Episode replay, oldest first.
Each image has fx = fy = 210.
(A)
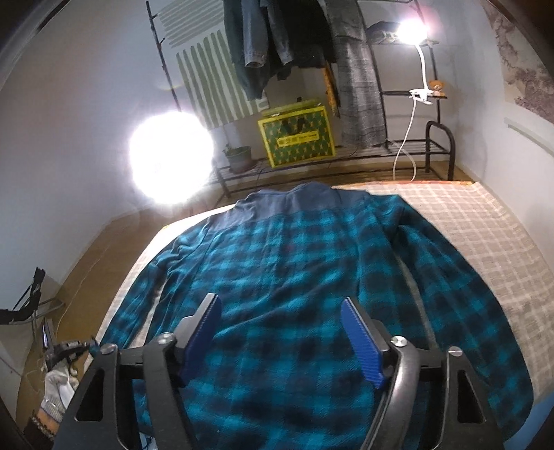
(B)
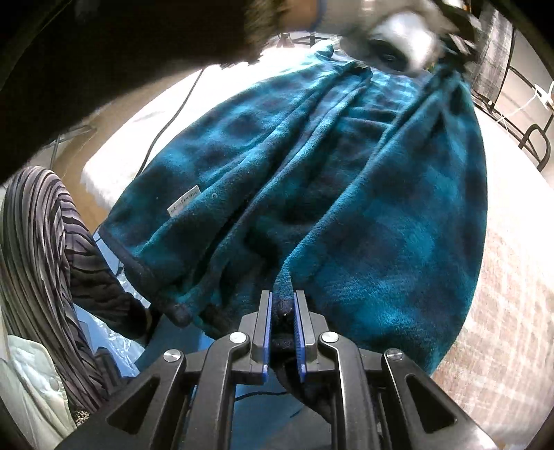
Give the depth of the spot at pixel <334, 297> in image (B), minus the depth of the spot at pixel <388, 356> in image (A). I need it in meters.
0.057 m

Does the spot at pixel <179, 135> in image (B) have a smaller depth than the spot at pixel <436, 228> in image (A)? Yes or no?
Yes

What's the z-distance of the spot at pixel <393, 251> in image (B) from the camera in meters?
About 0.124 m

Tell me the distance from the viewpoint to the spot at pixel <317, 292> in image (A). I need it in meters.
About 0.339 m

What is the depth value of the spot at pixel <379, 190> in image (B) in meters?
About 0.141 m

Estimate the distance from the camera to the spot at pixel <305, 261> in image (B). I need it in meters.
About 0.127 m

